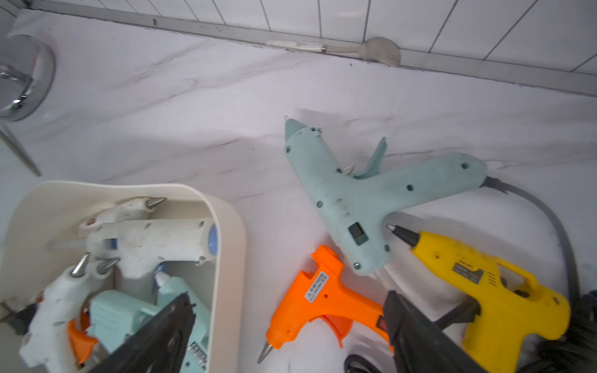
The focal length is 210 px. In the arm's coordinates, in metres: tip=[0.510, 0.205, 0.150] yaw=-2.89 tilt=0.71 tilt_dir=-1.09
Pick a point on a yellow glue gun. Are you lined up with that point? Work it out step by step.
Yellow glue gun: at (484, 277)
Where the gripper would land, going straight down: (314, 269)
Error right in the image: about 0.139 m
Error up in the image: about 0.000 m
Image right, in the arm's axes = (cos(yaw), sin(yaw)) = (cos(-2.89), sin(-2.89)) = (-0.969, -0.249)
Image up, in the arm's axes = (-sin(yaw), cos(yaw)) = (0.249, -0.969)
Move = error right * image right + error up * image up = 0.139 * (-0.969, -0.249) + 0.000 * (0.249, -0.969) = (-0.135, -0.035) m
Target = tip + move = (0.510, 0.205) + (-0.135, -0.035) = (0.375, 0.170) m
Distance to move = sqrt((-0.135)^2 + (-0.035)^2) = 0.139 m
Lined up (within 0.02 m)? 0.139 >= 0.02, so no
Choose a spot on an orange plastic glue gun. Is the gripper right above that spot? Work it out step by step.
Orange plastic glue gun: at (322, 303)
Where the gripper would land, going straight down: (314, 269)
Error right in the image: about 0.007 m
Error up in the image: about -0.028 m
Image right, in the arm's axes = (cos(yaw), sin(yaw)) = (cos(-2.89), sin(-2.89)) = (-0.969, -0.249)
Image up, in the arm's axes = (-sin(yaw), cos(yaw)) = (0.249, -0.969)
Move = error right * image right + error up * image up = 0.007 * (-0.969, -0.249) + (-0.028) * (0.249, -0.969) = (-0.014, 0.025) m
Target = tip + move = (0.510, 0.205) + (-0.014, 0.025) = (0.496, 0.230) m
Distance to move = sqrt((-0.014)^2 + 0.025^2) = 0.029 m
Lined up (within 0.02 m)? 0.029 >= 0.02, so no
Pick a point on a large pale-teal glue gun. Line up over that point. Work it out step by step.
Large pale-teal glue gun: at (352, 197)
Where the gripper would land, going straight down: (314, 269)
Error right in the image: about 0.037 m
Error up in the image: about 0.063 m
Image right, in the arm's axes = (cos(yaw), sin(yaw)) = (cos(-2.89), sin(-2.89)) = (-0.969, -0.249)
Image up, in the arm's axes = (-sin(yaw), cos(yaw)) = (0.249, -0.969)
Move = error right * image right + error up * image up = 0.037 * (-0.969, -0.249) + 0.063 * (0.249, -0.969) = (-0.020, -0.070) m
Target = tip + move = (0.510, 0.205) + (-0.020, -0.070) = (0.490, 0.135) m
Distance to move = sqrt((-0.020)^2 + (-0.070)^2) = 0.073 m
Lined up to begin with (within 0.02 m)? 0.073 >= 0.02, so no
